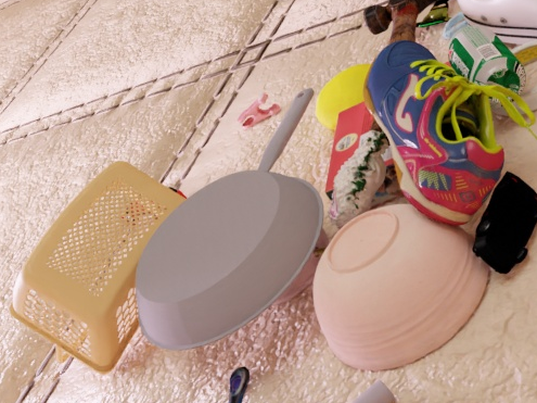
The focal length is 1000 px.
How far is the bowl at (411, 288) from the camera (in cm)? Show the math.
Edges: (312, 284), (487, 284)
True size ~ 14.3 cm
Apparent size = 487 - 312 = 175 px
Distance from the camera = focal length * true size / apparent size = 1000 * 14.3 / 175 = 81.7 cm
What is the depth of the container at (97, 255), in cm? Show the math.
Edges: (153, 178), (55, 345)
True size ~ 20.0 cm
Apparent size = sqrt((153 - 55)**2 + (345 - 178)**2) = 194 px
Distance from the camera = focal length * true size / apparent size = 1000 * 20.0 / 194 = 103.1 cm
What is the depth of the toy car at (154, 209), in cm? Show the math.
Edges: (123, 202), (184, 200)
True size ~ 7.2 cm
Apparent size = sqrt((184 - 123)**2 + (202 - 200)**2) = 61 px
Distance from the camera = focal length * true size / apparent size = 1000 * 7.2 / 61 = 118.0 cm
